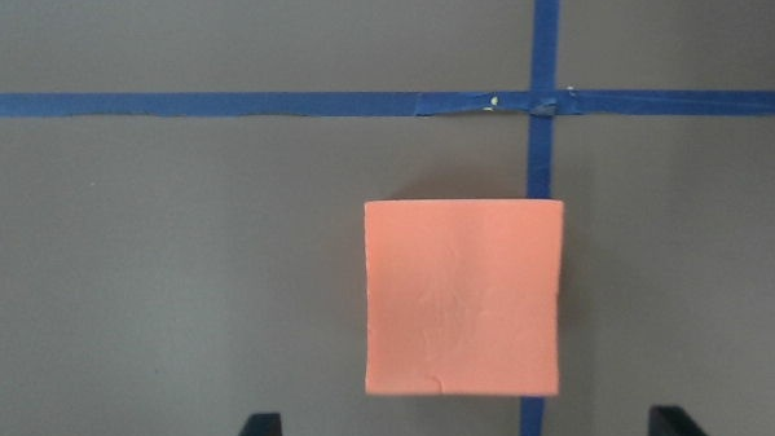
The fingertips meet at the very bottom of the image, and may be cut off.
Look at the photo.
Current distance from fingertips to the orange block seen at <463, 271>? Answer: 4.4 cm
